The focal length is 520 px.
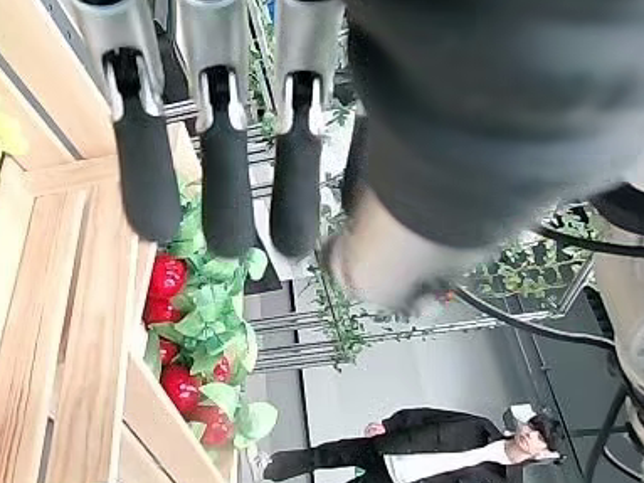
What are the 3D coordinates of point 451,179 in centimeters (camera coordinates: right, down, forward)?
(1.8, -0.9, 7.7)

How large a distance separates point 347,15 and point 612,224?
0.187 meters

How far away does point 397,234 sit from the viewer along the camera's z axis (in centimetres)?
9.4

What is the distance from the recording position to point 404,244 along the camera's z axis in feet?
0.315

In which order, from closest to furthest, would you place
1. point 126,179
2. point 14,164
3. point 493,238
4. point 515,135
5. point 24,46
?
point 515,135, point 493,238, point 126,179, point 24,46, point 14,164

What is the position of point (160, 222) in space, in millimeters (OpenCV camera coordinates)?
(-41, -5, 132)

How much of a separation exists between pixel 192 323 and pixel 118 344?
0.187 m

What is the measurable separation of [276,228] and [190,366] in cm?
47.8

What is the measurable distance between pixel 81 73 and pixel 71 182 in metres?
0.098

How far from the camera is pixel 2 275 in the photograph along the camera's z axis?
0.393 meters

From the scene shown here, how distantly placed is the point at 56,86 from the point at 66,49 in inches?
1.37

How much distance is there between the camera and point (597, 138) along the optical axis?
6.8 centimetres

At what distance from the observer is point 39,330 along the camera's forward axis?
38.1 cm

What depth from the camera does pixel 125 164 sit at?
125 mm

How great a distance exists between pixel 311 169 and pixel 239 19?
0.038 meters

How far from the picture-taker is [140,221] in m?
0.131

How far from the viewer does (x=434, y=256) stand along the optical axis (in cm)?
9.7

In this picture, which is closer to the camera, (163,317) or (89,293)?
(89,293)

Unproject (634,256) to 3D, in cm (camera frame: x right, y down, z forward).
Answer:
(11.9, 0.6, 21.4)

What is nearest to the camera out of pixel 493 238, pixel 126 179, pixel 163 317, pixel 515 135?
pixel 515 135

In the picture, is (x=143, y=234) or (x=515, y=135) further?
(x=143, y=234)

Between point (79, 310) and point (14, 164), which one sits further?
point (14, 164)

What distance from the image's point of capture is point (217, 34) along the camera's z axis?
12.0 centimetres
